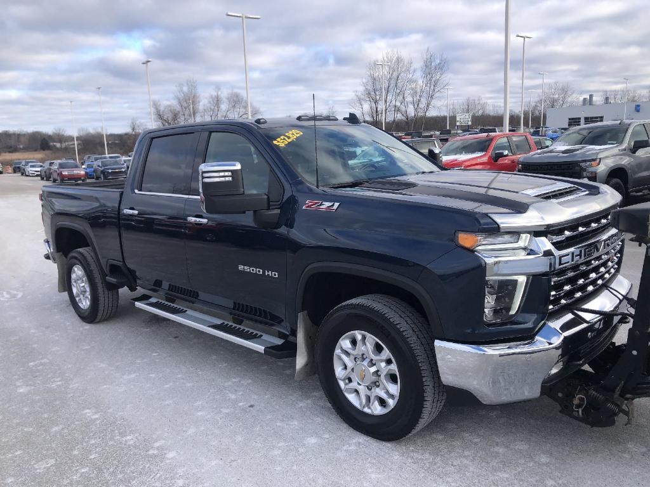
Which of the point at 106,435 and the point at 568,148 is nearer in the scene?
the point at 106,435

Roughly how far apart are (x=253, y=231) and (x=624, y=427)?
2559mm

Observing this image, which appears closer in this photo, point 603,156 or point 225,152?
point 225,152

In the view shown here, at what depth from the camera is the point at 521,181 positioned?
367 centimetres

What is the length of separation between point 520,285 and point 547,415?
1262mm

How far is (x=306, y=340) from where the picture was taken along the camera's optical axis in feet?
11.9

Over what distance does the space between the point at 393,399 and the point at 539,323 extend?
0.90 metres

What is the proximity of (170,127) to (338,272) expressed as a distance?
2.37m

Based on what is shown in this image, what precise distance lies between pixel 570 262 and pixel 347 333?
127cm

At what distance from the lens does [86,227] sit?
5.57 meters

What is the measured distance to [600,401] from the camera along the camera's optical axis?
2.90 metres

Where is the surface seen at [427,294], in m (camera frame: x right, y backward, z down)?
(0.52, -2.88, 0.26)

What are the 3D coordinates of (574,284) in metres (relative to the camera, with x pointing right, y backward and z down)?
(1.34, -3.05, 0.22)

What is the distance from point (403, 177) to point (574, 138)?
9.76 meters

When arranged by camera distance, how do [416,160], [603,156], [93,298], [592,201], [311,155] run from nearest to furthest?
[592,201]
[311,155]
[416,160]
[93,298]
[603,156]

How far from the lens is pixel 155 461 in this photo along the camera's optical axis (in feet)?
10.5

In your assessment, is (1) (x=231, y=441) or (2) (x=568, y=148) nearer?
(1) (x=231, y=441)

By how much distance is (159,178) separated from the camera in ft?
15.7

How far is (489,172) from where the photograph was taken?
4188mm

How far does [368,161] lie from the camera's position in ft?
13.8

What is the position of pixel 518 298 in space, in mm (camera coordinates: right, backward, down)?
(934, -2738, 265)

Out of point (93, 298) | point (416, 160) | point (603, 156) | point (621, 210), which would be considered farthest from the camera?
point (603, 156)

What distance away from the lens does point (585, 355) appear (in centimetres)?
300
